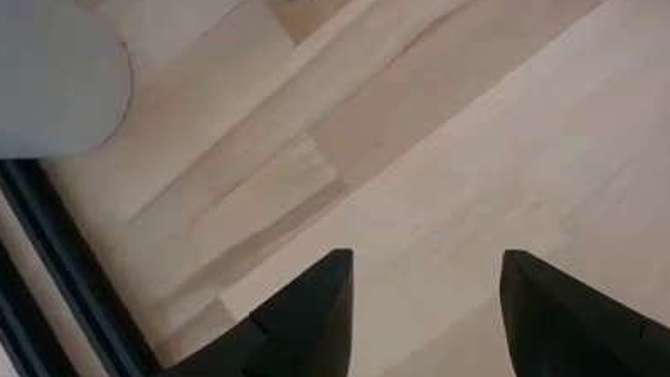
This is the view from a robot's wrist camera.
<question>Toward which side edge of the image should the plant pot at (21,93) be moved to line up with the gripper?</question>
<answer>right</answer>
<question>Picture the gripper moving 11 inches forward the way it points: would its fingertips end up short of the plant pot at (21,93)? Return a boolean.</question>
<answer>False</answer>
